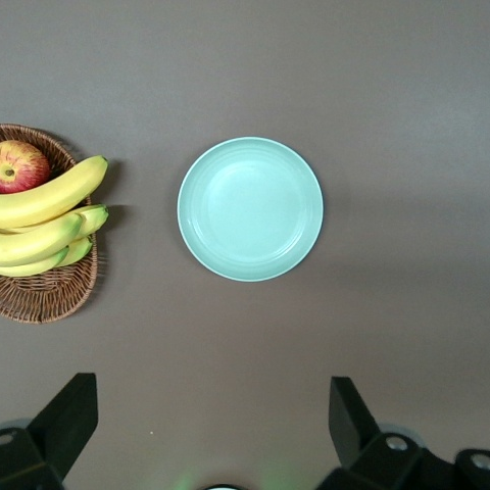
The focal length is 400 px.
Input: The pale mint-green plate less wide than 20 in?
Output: yes
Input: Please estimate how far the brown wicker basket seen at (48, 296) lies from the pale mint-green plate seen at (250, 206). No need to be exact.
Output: about 13 in
